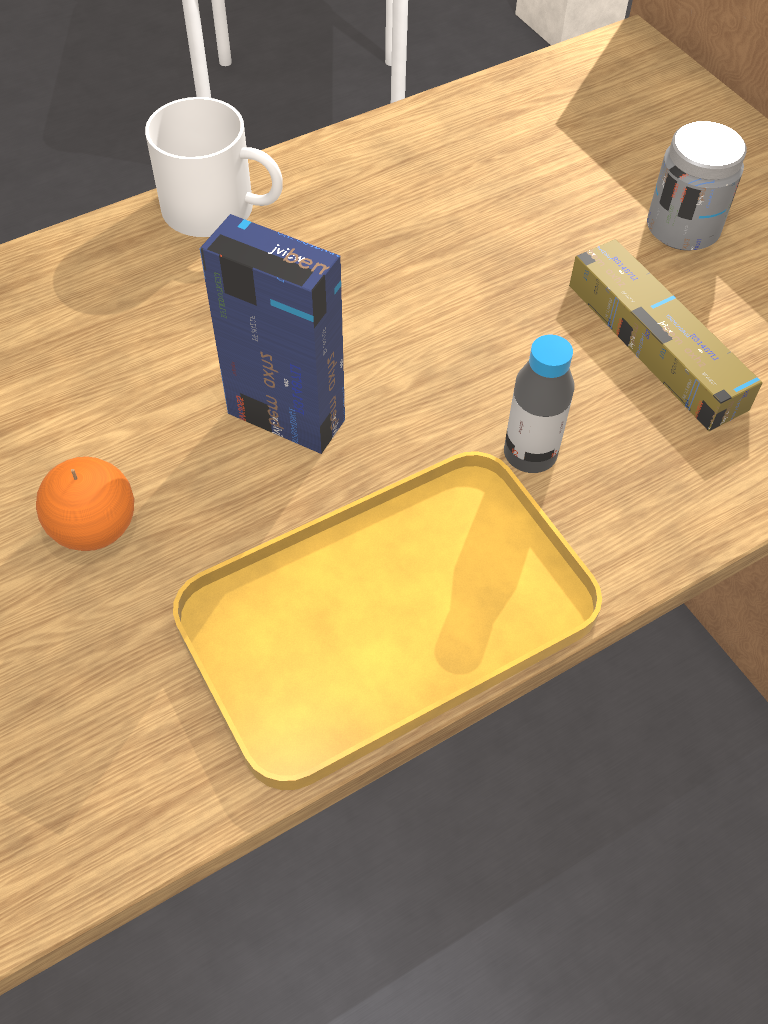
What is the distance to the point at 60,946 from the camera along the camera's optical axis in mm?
659

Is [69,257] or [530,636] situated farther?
[69,257]

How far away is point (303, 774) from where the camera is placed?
70.0 cm

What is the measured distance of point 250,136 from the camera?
7.591 feet

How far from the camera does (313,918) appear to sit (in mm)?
1419

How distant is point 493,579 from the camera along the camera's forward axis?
0.801m

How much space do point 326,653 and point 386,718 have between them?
0.214ft

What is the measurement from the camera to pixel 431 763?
1.540 metres

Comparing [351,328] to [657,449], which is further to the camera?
[351,328]

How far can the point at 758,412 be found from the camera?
35.30 inches

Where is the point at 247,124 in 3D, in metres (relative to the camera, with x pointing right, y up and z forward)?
(-0.297, 0.844, 2.336)

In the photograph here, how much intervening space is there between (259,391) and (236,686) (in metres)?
0.234

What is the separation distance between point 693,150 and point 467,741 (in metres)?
0.913

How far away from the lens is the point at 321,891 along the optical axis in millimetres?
1439

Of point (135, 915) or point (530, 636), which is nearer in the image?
point (135, 915)

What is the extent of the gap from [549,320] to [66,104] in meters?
1.803

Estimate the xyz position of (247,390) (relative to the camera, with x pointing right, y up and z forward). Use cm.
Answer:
(-10.8, 9.6, 84.6)
